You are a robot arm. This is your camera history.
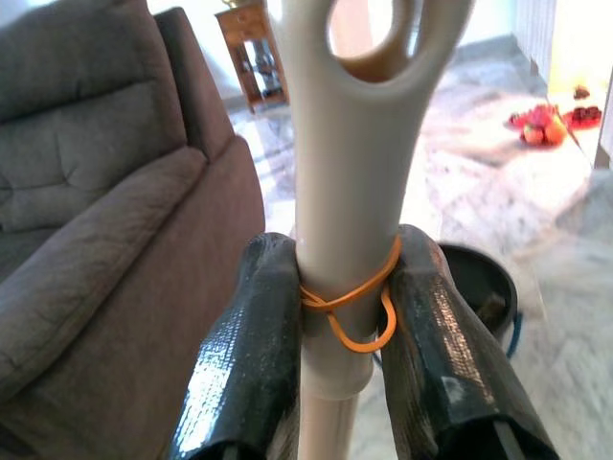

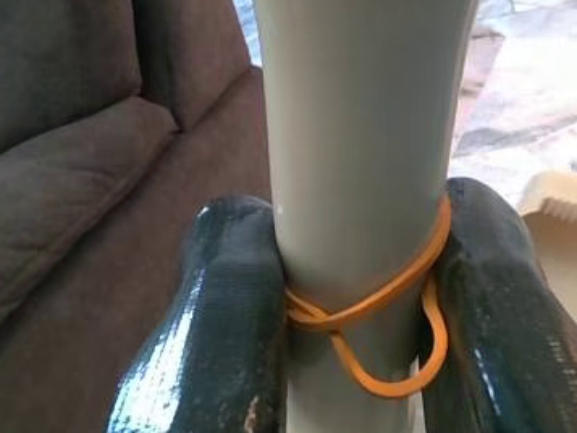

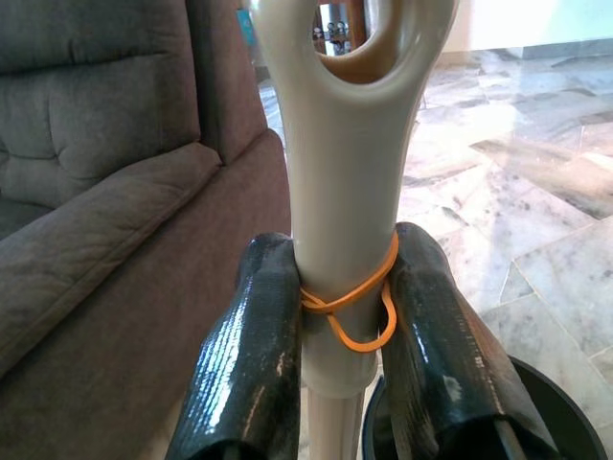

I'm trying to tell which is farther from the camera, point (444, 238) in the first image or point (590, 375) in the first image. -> point (444, 238) in the first image
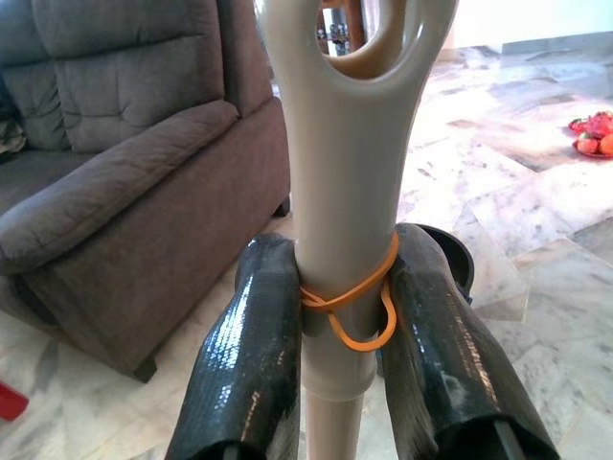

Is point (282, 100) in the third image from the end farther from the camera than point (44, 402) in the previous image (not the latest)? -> No
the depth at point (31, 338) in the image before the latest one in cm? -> 53.1
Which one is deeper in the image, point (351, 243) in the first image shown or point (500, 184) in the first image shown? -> point (500, 184) in the first image shown
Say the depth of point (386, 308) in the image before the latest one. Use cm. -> 7.7
